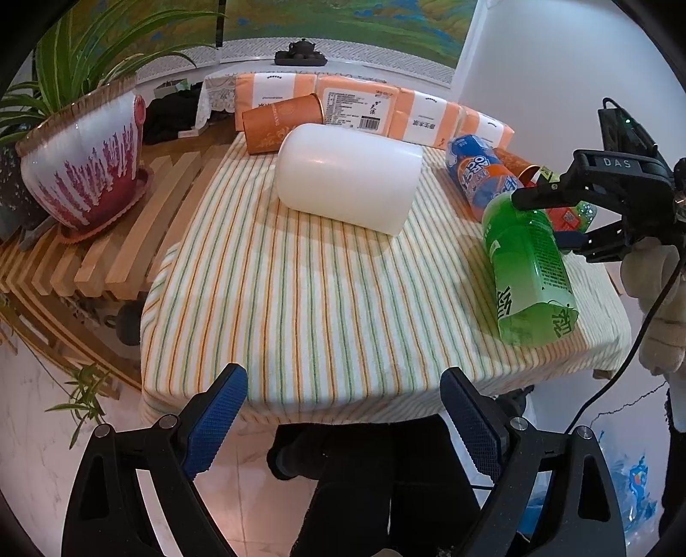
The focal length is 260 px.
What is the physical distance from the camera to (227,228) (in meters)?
0.189

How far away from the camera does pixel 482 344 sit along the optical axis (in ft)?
0.535

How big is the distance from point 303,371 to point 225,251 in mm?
103

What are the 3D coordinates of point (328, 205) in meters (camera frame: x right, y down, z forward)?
(-0.010, -0.060, 0.175)

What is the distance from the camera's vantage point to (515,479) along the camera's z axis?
43mm

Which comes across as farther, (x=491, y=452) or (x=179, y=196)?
(x=179, y=196)

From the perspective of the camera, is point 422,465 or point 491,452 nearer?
point 491,452

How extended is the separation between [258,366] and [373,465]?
29.0 cm

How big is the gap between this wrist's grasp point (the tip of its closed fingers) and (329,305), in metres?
0.042

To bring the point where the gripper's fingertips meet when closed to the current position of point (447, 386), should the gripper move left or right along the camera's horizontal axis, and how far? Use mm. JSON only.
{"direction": "right", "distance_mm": 45}

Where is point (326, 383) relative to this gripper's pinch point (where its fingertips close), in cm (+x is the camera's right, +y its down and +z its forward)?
(-0.9, 1.4, 0.3)

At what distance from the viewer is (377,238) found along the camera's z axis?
0.678ft

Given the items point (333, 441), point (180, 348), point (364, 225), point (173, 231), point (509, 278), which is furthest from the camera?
point (333, 441)

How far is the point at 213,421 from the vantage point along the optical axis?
0.077 metres

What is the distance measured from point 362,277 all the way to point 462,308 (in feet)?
0.254

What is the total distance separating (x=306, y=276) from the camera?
0.173 metres

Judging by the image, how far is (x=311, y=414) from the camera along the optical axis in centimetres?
13.9

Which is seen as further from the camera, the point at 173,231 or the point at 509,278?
the point at 173,231

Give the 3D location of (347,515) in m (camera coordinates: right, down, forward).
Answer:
(0.005, 0.283, 0.245)

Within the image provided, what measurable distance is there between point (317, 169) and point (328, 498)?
0.375 m

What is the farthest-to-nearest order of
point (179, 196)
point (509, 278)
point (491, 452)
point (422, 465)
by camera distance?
point (422, 465) → point (179, 196) → point (509, 278) → point (491, 452)

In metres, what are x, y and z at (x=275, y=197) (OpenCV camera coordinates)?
(-0.060, -0.084, 0.220)

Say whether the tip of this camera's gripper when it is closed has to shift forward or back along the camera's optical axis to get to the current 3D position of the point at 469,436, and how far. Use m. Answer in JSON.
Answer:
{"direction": "back", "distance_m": 0.054}

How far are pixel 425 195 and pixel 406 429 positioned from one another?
0.345m

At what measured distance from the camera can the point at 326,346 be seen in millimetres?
146

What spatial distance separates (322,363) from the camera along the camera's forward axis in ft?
0.459

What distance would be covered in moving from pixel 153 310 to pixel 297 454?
0.464m
